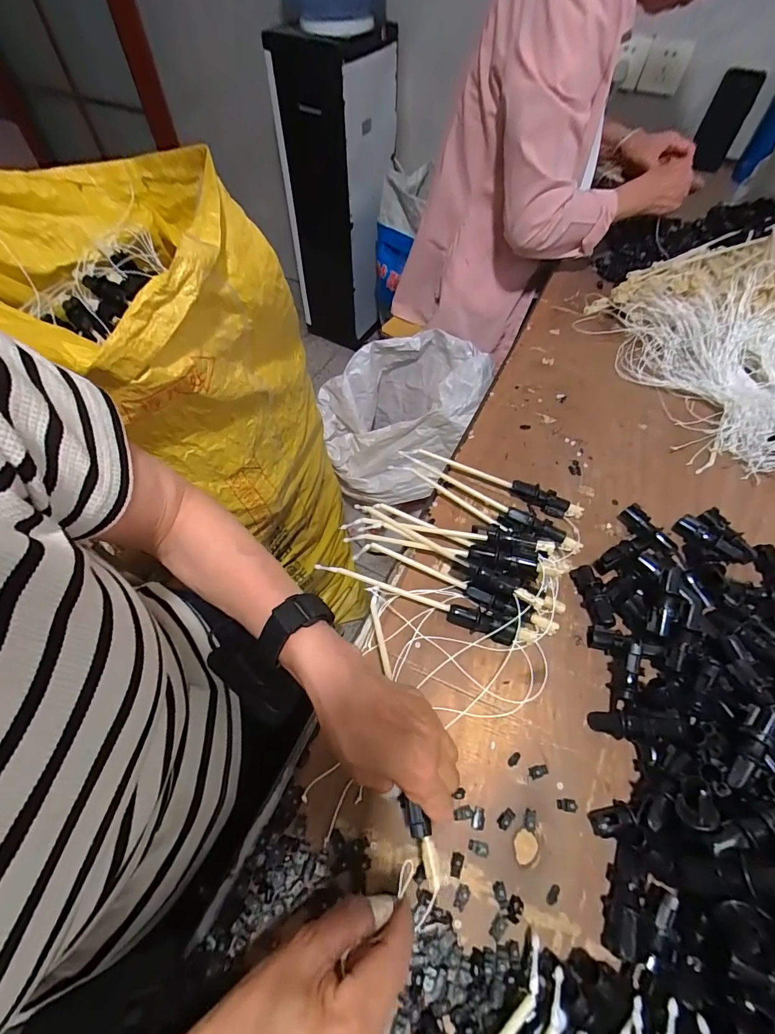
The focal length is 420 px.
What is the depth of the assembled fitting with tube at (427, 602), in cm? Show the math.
Edges: (315, 569), (535, 639)
True size ≈ 23.1 cm
Size in pixels = √((535 − 315)² + (639 − 569)²) = 231 px
Depth = focal length × true size ÷ size in pixels = 420 × 23.1 ÷ 231 = 42.0 cm
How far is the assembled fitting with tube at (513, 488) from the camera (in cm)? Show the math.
Edges: (424, 449), (575, 518)
True size ≈ 19.5 cm
Size in pixels = √((575 − 424)² + (518 − 449)²) = 166 px
Depth = focal length × true size ÷ size in pixels = 420 × 19.5 ÷ 166 = 49.3 cm
